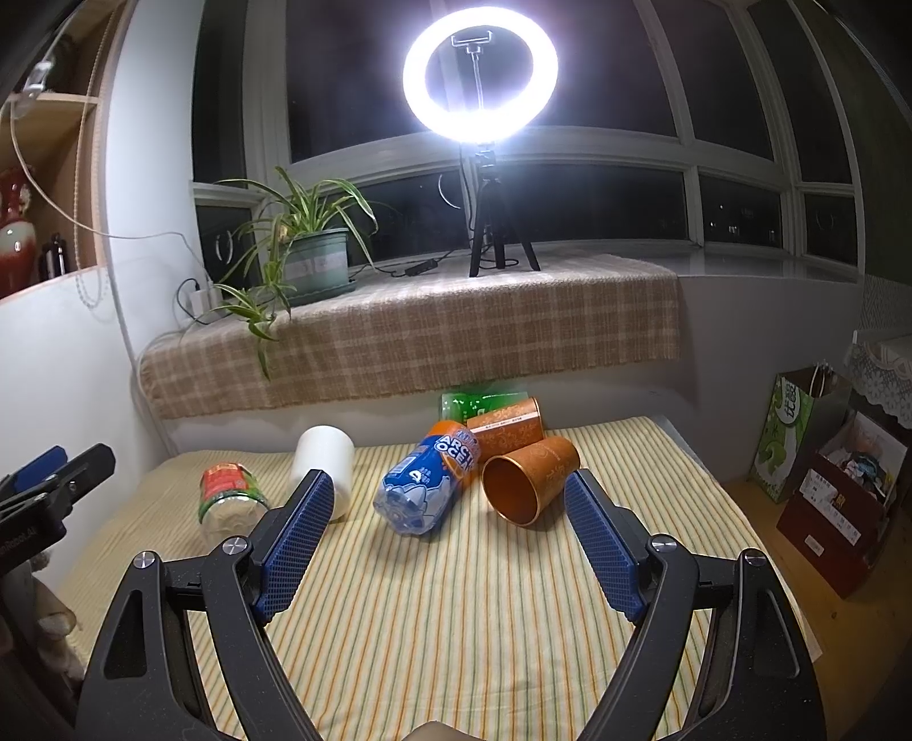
What is the length of the copper cup near [520, 497] at its widest or tallest, whichever is longer? Measure in m.
approx. 0.098 meters
